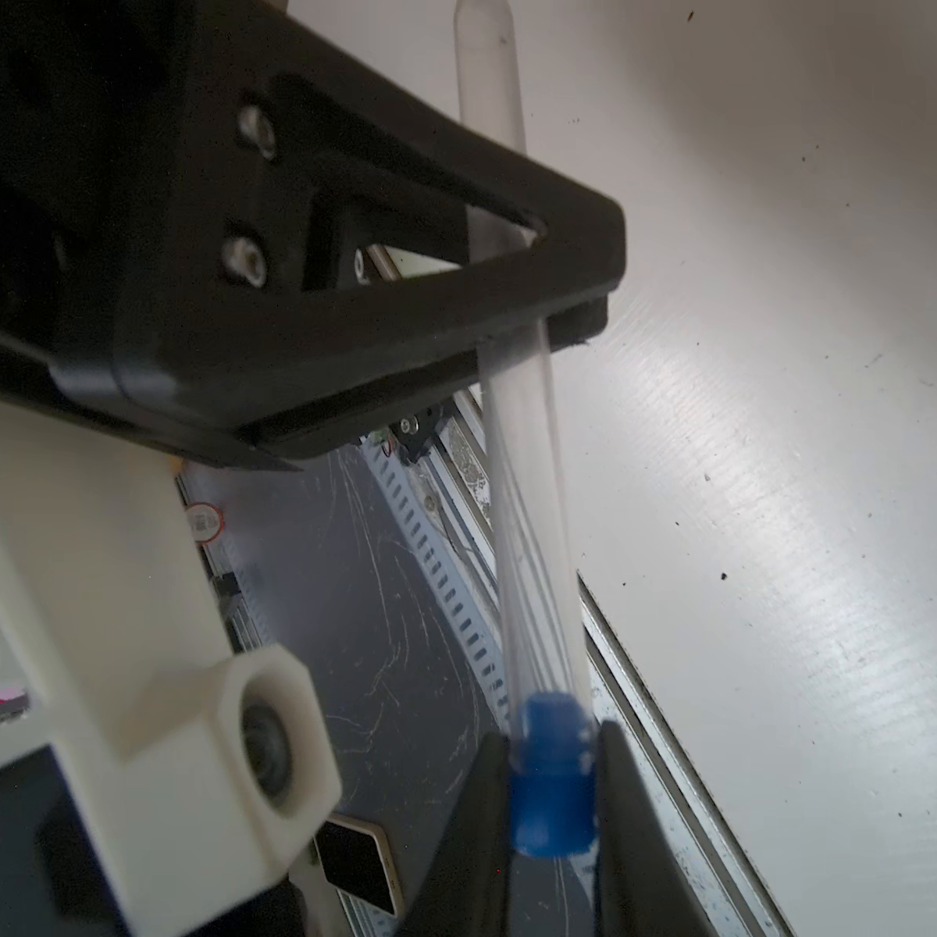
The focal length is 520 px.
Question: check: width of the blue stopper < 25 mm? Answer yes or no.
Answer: yes

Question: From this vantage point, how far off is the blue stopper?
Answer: around 81 mm

